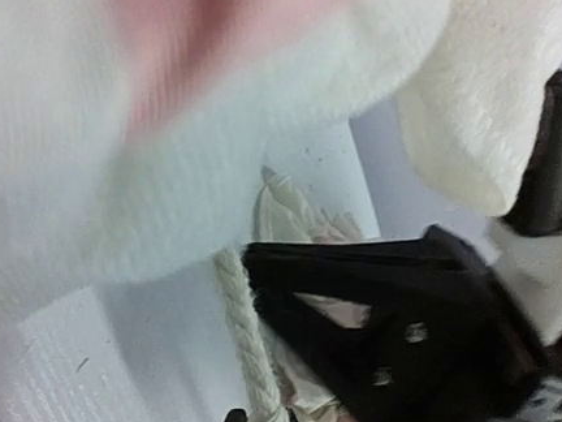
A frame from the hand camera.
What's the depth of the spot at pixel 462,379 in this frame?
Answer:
about 134 millimeters
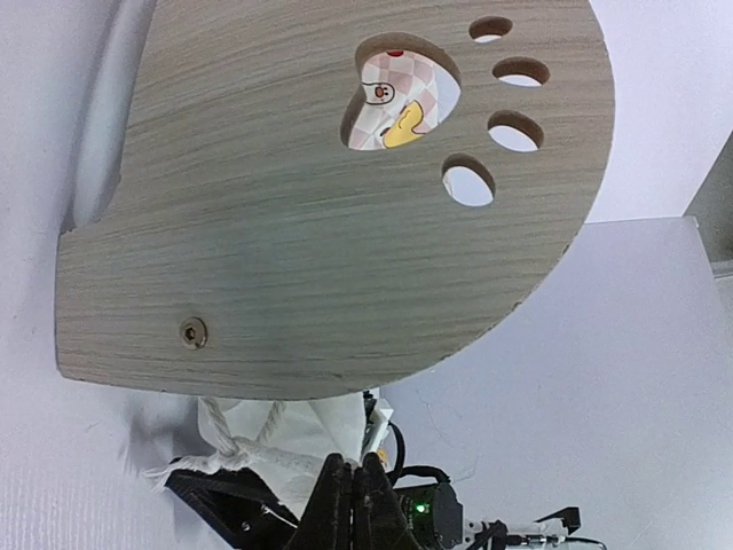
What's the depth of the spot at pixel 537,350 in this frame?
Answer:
about 862 millimeters
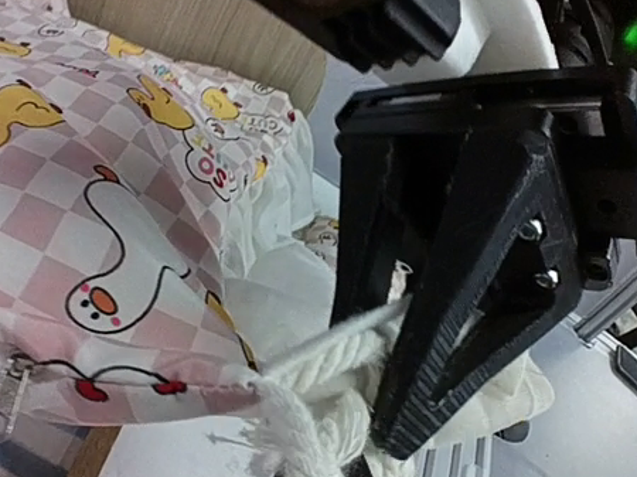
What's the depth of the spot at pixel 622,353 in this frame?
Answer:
about 745 millimeters
